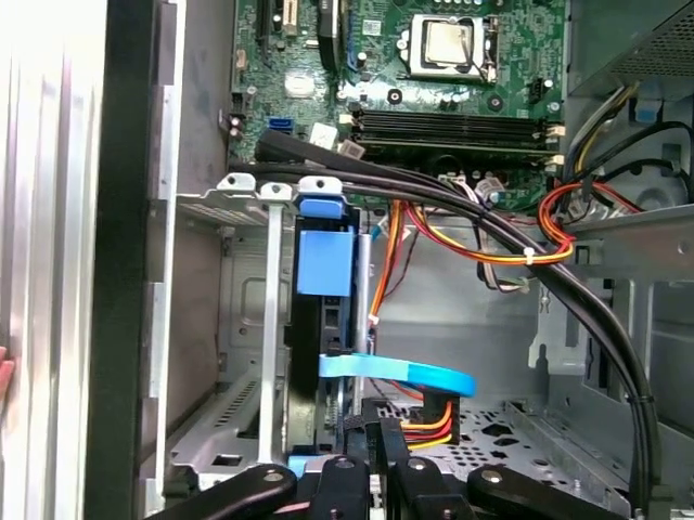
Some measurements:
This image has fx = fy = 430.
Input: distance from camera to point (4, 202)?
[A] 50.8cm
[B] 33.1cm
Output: B
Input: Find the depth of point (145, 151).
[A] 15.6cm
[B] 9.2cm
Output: A
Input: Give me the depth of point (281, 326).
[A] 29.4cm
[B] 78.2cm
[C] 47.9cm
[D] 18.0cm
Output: D
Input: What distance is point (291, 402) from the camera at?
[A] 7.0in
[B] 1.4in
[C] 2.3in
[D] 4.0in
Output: A
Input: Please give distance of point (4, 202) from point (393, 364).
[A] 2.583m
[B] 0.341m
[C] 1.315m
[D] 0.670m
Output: B
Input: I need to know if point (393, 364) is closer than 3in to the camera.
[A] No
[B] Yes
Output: A
